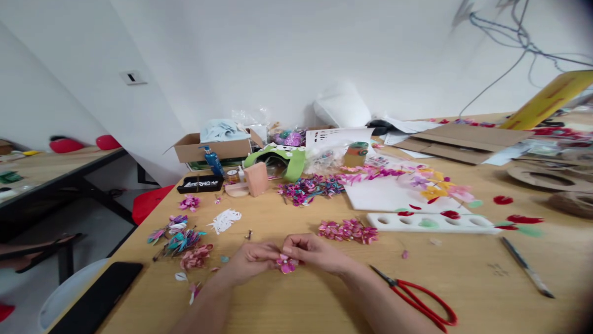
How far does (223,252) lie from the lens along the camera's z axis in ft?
1.117

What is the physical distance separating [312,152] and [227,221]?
1.429 feet

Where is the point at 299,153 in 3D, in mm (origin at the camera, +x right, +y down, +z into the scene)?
(6, -73, 652)

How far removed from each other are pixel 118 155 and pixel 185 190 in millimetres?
1114

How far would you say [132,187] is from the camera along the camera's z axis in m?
1.556

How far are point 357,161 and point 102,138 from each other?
168.2 centimetres

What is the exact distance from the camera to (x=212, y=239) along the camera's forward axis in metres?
0.371

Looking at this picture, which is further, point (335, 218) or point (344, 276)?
point (335, 218)

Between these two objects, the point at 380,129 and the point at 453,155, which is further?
the point at 380,129

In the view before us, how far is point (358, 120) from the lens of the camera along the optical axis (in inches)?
41.43

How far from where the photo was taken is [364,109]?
1.080m

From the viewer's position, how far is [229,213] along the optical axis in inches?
17.65

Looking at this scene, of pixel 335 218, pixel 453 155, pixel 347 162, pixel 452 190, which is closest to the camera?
pixel 335 218

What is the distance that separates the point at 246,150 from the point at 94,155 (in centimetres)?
135.4

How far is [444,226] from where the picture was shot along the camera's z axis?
0.448 meters

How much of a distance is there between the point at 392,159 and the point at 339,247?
1.856 ft

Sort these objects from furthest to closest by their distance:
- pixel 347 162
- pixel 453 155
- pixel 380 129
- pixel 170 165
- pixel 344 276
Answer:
pixel 170 165 → pixel 380 129 → pixel 453 155 → pixel 347 162 → pixel 344 276

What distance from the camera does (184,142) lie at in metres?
0.696

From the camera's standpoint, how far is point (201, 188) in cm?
52.6

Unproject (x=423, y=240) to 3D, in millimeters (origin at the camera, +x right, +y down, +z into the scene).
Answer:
(284, 224, 417)

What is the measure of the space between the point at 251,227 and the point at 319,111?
98.8 centimetres

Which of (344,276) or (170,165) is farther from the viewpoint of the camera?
(170,165)

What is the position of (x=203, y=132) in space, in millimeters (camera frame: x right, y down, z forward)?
(-450, -220, 679)
